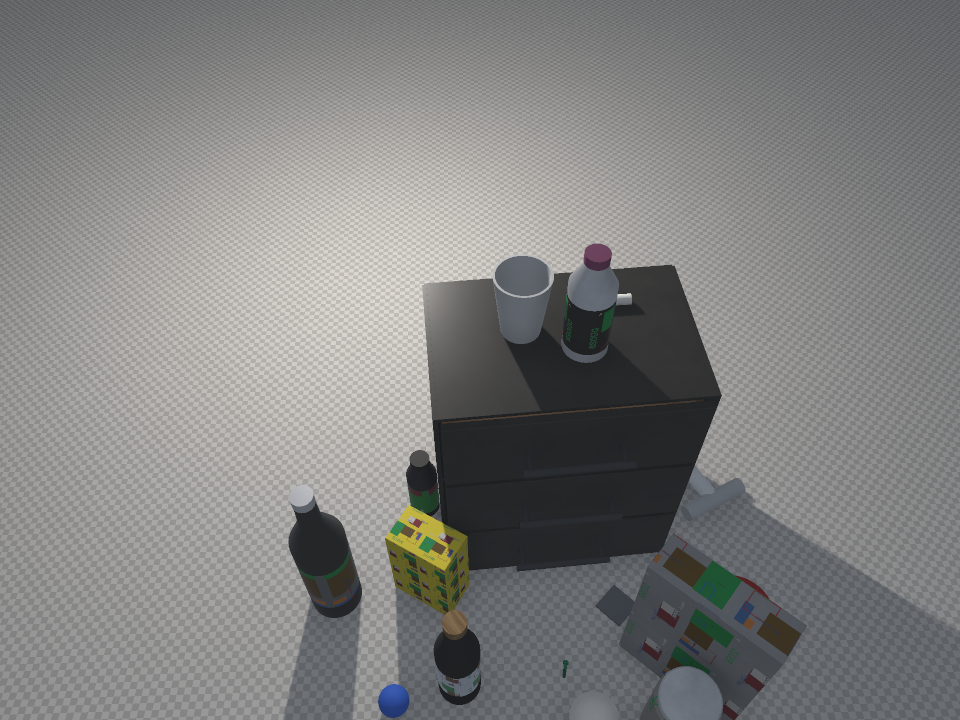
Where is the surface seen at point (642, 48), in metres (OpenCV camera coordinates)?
(0.450, -0.863, 2.191)

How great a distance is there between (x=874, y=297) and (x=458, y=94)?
1121 millimetres

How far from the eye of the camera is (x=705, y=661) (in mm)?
996

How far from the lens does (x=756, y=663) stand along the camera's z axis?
2.989 feet

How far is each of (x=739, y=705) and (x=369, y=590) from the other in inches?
21.51

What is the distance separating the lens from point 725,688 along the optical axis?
1005 millimetres

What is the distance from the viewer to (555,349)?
986 millimetres

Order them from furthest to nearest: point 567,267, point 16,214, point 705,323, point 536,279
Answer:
point 16,214
point 567,267
point 705,323
point 536,279

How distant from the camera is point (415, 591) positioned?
1178 millimetres

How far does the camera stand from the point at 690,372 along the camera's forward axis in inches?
37.86

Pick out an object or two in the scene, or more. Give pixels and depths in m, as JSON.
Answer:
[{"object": "bottle", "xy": [422, 483], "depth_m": 1.207}]

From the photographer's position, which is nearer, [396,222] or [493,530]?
[493,530]

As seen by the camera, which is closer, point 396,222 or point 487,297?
point 487,297

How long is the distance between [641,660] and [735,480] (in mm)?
342

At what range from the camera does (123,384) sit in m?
1.464

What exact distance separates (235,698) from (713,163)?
4.924ft

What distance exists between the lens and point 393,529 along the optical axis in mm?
1094

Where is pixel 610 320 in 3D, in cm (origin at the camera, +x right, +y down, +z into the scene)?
(15.3, -4.6, 92.8)
